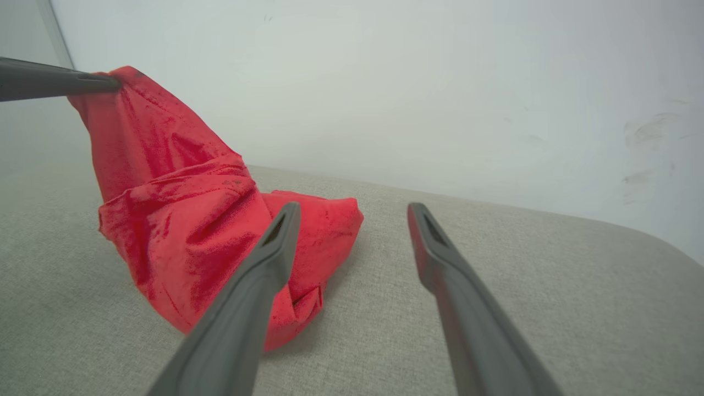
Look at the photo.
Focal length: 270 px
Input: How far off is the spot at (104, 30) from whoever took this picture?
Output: 64.0 cm.
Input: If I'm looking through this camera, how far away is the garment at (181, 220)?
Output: 17.8 cm.
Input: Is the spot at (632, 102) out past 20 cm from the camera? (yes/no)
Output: Yes.
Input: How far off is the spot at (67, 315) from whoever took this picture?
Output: 20.0 cm.
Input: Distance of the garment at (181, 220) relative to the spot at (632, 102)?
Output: 67.7 cm.
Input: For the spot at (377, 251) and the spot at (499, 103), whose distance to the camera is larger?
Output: The spot at (499, 103).
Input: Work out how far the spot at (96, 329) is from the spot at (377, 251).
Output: 24.1 cm.
